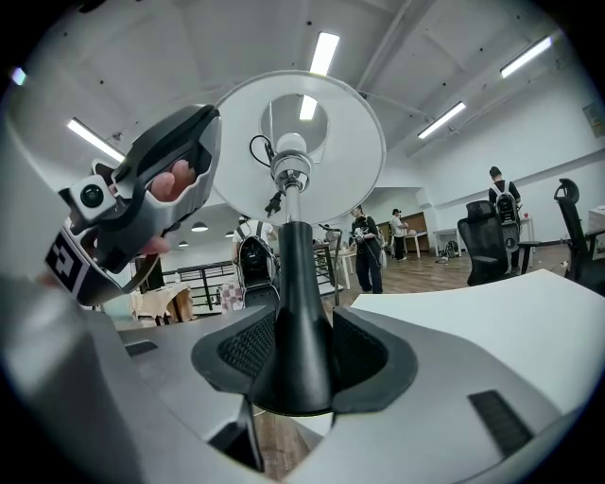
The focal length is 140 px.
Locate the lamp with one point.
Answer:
(301, 237)

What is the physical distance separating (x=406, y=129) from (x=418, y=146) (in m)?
0.95

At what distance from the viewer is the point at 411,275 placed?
8.391 feet

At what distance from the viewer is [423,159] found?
3.15m

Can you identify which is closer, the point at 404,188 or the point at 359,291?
the point at 359,291

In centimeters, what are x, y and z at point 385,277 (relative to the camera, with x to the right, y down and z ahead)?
(182.7, 87.7, 293.6)

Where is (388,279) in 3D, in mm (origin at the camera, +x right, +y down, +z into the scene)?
(1801, 875, 2774)

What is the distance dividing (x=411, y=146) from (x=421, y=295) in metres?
4.55

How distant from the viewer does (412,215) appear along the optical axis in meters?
4.01

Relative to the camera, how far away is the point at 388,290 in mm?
2234

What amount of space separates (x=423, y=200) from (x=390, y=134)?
6.850 feet

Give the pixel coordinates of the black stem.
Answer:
[301, 285]

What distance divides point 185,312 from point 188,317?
0.361 ft

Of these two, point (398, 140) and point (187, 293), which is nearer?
point (187, 293)

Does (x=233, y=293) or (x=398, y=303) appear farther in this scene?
(x=233, y=293)

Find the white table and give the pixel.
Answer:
(473,313)

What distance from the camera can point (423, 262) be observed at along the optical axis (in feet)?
10.30

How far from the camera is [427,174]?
3157 mm

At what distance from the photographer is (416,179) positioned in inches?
131.97

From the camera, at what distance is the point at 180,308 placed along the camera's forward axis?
6.831ft
